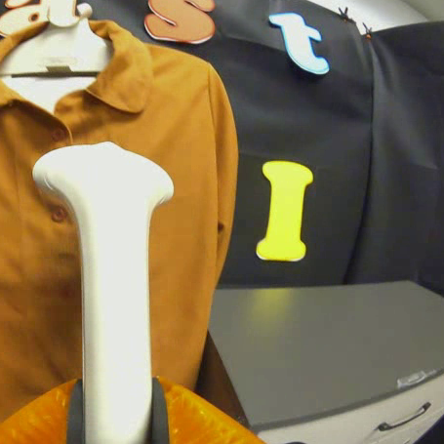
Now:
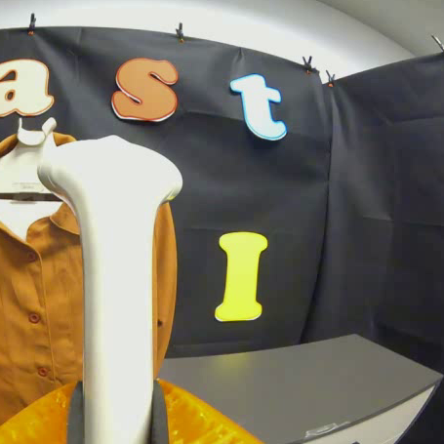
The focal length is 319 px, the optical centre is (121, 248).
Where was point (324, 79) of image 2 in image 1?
[361, 30]
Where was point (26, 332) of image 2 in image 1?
[47, 236]
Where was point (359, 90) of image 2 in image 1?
[397, 42]
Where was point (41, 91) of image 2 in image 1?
[68, 12]
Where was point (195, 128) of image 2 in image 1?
[235, 53]
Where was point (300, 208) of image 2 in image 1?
[344, 145]
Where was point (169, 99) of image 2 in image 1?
[206, 24]
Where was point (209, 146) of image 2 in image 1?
[250, 72]
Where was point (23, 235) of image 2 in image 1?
[50, 114]
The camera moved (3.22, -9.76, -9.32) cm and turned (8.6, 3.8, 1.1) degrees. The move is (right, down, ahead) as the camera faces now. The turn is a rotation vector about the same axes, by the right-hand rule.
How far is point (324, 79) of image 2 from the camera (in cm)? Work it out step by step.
Same point in image 1: (361, 30)
Lens distortion: too large to triangulate
Depth by eye: about 93.1 cm
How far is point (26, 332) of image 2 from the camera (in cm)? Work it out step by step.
Same point in image 1: (47, 236)
Lens distortion: too large to triangulate
Depth by eye: about 42.6 cm
